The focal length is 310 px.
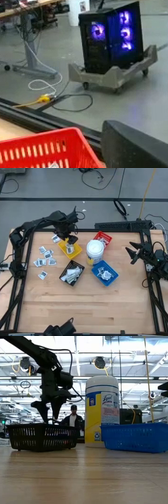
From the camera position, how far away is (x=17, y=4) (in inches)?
98.29

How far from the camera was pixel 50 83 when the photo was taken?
274.5cm

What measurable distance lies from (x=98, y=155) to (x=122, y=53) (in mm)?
2161

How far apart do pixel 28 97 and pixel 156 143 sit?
2.462 m

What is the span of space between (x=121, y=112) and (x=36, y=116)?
168.6 cm

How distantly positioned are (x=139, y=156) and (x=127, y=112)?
2.081 meters

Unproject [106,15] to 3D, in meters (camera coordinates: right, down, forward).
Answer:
(0.149, -0.489, 2.358)

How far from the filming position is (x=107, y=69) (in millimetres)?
2453

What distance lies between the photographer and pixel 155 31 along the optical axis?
11.814 ft

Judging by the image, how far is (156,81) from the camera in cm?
257.4

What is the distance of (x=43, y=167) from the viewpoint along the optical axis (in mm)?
371

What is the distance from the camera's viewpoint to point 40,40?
4157 mm

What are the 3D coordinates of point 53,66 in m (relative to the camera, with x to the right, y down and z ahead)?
(-0.301, -0.174, 3.083)

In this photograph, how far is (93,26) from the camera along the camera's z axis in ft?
7.943

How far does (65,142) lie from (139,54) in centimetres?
237.3

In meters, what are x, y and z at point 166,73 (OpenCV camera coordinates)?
(0.614, -0.080, 2.696)

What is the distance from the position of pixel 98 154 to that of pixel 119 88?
2.145 meters

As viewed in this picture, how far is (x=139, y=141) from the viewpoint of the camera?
3.67 inches
